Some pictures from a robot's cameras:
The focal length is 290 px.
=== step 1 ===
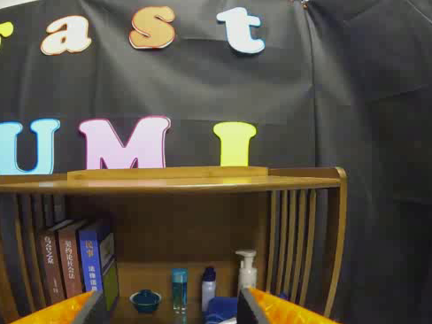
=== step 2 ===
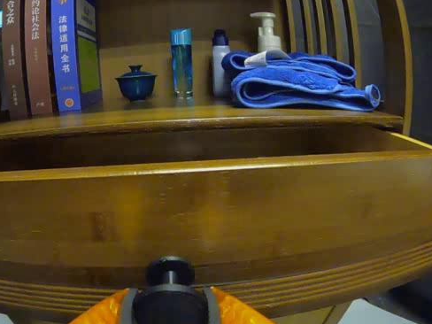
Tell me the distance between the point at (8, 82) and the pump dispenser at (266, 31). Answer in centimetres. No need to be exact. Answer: 45 centimetres
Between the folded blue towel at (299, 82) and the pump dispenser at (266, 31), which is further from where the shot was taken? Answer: the pump dispenser
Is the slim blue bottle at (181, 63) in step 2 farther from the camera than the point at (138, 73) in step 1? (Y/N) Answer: N
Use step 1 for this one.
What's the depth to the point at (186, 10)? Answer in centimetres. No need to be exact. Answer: 118 centimetres
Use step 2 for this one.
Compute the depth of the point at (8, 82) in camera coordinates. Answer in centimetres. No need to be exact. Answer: 35 centimetres
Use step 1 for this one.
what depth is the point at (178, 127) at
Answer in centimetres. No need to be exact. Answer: 108 centimetres
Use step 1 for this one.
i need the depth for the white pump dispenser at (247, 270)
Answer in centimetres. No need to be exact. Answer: 62 centimetres
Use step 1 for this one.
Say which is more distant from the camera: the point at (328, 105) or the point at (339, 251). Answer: the point at (328, 105)
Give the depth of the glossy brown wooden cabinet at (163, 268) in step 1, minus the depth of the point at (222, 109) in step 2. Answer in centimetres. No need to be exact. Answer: 38 centimetres
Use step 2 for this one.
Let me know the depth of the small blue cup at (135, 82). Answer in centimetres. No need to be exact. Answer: 45 centimetres
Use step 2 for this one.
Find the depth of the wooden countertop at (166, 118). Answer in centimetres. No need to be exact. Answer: 26 centimetres
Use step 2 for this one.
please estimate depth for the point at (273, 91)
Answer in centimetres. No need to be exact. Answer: 31 centimetres
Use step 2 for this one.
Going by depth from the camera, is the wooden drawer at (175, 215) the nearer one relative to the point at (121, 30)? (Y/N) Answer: Y
